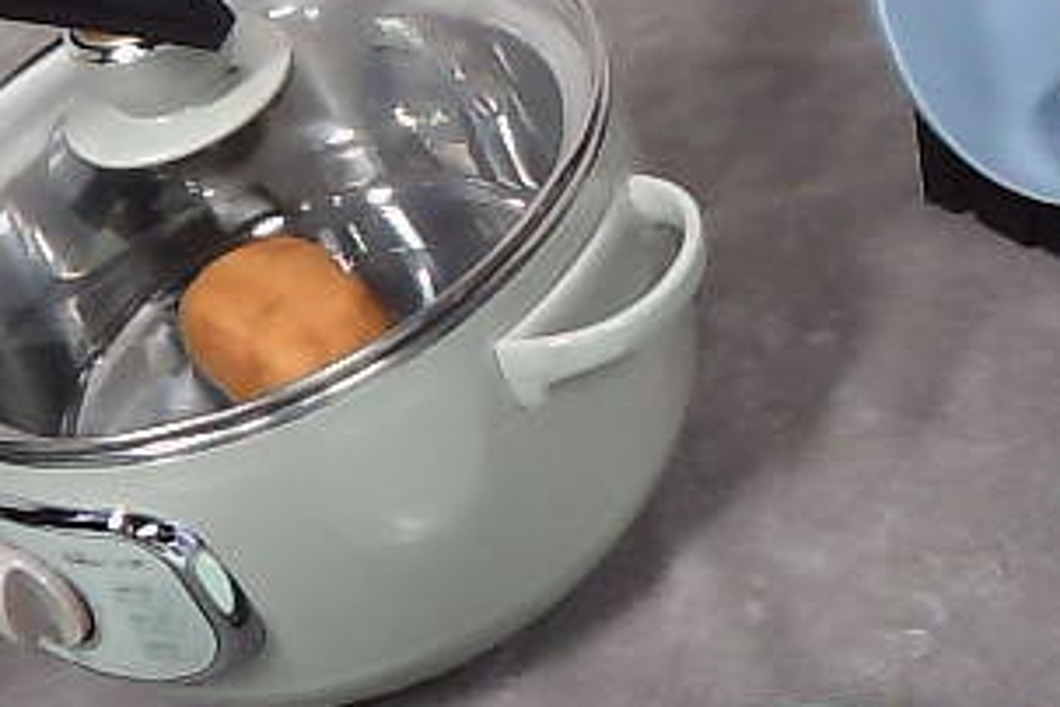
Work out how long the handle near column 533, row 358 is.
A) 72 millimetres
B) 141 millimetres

A

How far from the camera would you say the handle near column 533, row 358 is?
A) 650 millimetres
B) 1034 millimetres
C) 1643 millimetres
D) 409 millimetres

D

